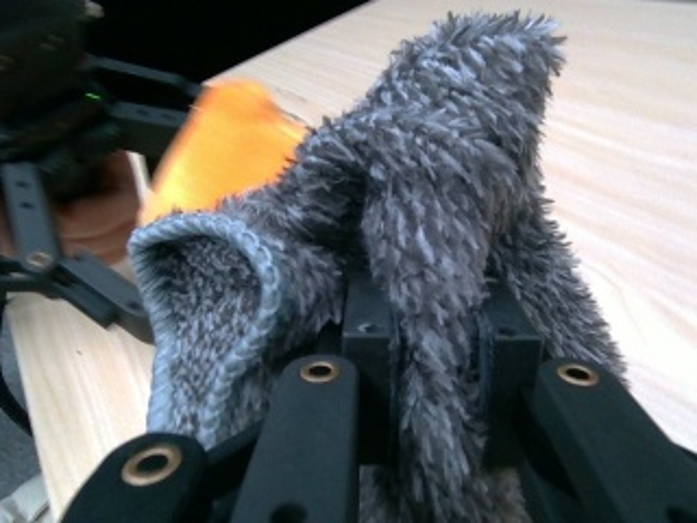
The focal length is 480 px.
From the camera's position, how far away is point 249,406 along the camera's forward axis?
0.086m

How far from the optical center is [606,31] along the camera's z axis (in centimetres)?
41.4

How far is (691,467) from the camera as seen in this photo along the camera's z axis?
48 millimetres

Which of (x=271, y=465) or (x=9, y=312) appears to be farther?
(x=9, y=312)

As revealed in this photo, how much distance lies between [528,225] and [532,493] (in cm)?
4.9

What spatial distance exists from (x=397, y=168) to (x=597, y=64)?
0.384 metres

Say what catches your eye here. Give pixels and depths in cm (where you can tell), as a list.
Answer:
- orange toy (223,140)
- cloth (425,219): 7.8 cm

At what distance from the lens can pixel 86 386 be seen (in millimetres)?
258

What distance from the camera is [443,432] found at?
0.071 m

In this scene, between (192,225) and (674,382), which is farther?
(674,382)

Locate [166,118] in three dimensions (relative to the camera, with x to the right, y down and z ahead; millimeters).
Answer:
(-81, -64, 215)

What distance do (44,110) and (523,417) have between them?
215 mm

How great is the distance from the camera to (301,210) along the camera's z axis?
8.6 cm

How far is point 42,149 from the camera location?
0.191 metres

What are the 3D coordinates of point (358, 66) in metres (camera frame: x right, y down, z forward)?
(0.011, -0.201, 0.487)

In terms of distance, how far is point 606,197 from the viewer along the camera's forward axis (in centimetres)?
26.3

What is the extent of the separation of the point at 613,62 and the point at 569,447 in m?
0.412

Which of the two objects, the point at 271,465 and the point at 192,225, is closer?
the point at 271,465
